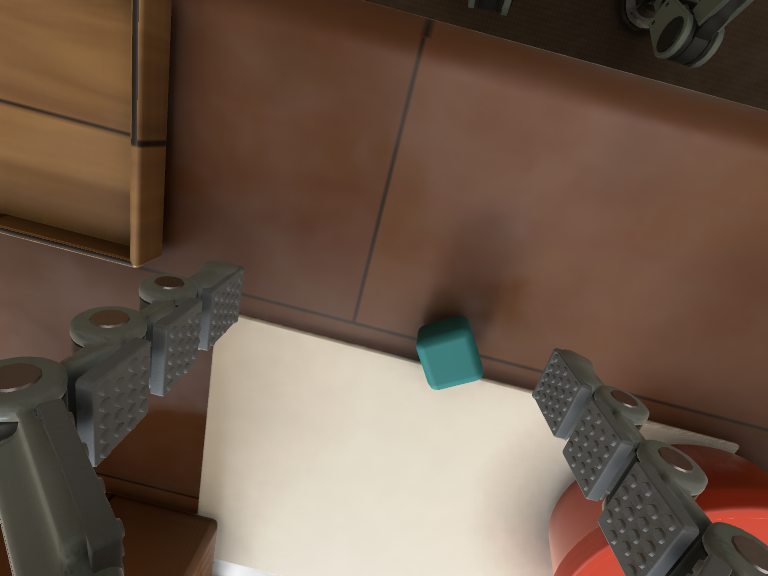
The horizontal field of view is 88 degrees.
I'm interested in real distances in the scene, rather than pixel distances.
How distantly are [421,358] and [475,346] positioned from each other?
2.3 cm

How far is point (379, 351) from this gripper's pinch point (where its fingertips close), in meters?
0.043

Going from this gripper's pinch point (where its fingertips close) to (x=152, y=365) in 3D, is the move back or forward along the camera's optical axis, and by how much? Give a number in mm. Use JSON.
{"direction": "back", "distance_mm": 47}

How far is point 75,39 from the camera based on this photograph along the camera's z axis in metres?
0.144

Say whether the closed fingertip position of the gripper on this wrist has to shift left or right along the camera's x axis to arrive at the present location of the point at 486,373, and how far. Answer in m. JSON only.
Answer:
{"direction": "right", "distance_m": 0.045}

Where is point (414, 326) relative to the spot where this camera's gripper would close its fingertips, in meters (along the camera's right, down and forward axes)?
(0.010, 0.001, 0.037)

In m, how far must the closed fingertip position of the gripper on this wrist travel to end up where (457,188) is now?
0.064

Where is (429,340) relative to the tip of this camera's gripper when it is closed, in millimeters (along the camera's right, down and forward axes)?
(15, 5, 14)

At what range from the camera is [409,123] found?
15.4cm

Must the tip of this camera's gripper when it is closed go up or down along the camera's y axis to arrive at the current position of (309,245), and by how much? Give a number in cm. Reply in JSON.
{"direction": "up", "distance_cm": 3.6}

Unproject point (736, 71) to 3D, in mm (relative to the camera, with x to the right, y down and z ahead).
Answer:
(675, -415, 760)

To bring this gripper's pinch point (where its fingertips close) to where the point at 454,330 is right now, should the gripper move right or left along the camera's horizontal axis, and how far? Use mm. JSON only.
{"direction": "right", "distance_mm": 25}

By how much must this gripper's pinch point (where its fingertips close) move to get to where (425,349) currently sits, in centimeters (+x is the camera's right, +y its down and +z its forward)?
(1.3, 0.8, 1.3)

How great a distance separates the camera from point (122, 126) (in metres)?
0.153

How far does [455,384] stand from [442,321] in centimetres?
2.8

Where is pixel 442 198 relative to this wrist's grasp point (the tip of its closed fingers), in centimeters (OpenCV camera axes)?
(2.0, -5.4, 1.5)

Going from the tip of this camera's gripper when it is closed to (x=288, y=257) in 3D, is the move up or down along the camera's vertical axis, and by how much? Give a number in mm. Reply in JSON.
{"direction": "up", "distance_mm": 31}

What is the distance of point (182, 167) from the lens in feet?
0.549

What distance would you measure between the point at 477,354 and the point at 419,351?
24mm

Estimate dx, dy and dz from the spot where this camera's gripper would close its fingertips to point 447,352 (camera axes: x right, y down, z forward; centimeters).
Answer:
(2.2, 0.9, 1.2)
